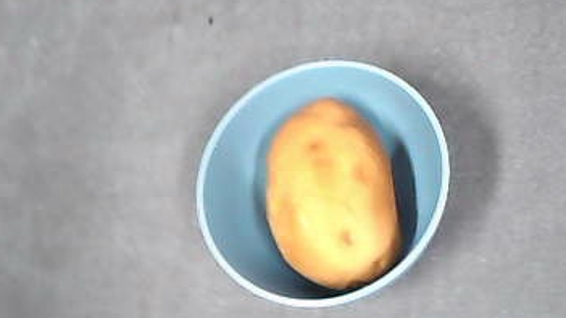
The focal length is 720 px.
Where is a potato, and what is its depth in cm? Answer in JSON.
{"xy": [331, 209], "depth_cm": 33.2}
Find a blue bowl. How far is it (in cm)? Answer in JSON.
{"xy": [231, 176], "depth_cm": 37.5}
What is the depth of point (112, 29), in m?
0.471
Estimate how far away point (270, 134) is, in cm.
37.9
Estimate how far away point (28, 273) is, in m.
0.449
